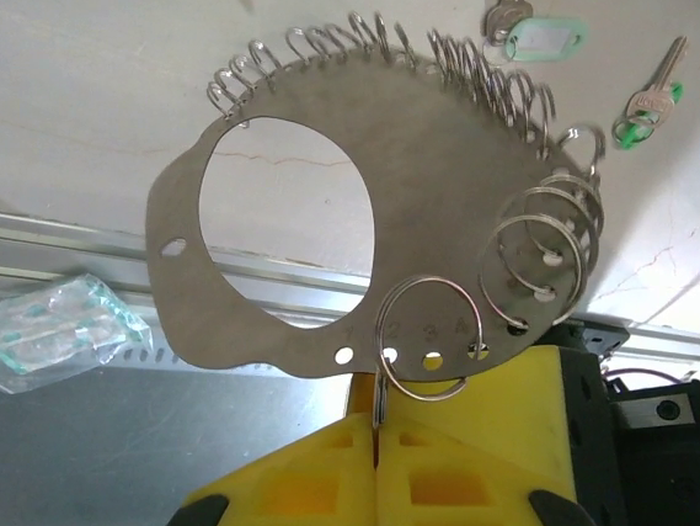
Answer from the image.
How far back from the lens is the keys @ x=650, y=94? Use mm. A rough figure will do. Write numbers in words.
two hundred eighty-nine millimetres
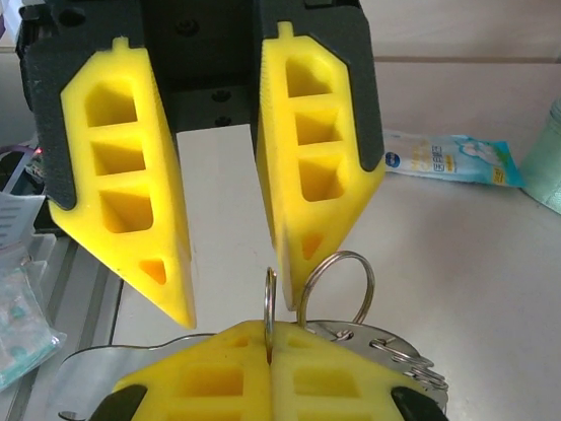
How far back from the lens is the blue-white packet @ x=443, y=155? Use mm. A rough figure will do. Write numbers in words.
four hundred twenty-eight millimetres
